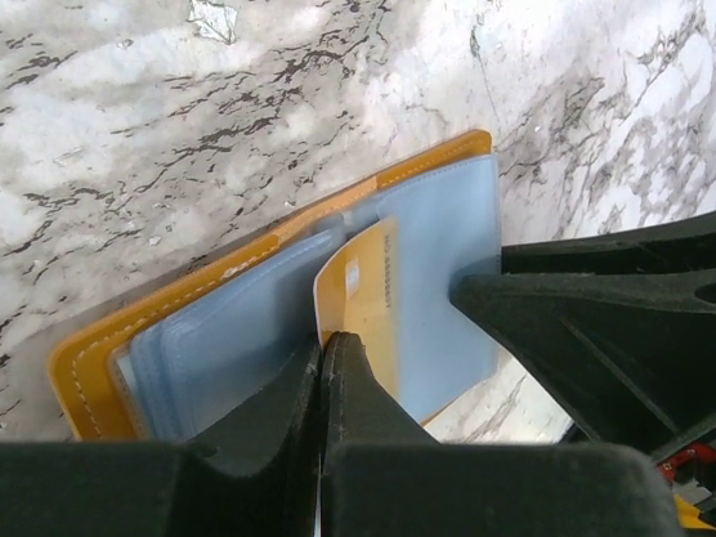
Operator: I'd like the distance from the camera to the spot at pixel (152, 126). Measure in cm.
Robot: Depth: 11.6 cm.
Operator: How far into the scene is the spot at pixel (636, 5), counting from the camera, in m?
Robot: Roughly 0.270 m from the viewpoint.
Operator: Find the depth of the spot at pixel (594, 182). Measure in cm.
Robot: It's about 28.6 cm away.
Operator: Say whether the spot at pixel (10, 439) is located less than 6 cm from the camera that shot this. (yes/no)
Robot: No.
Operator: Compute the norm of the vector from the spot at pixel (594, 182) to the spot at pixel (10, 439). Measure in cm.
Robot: About 27.1 cm apart.
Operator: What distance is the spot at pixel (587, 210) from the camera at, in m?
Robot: Approximately 0.287 m.
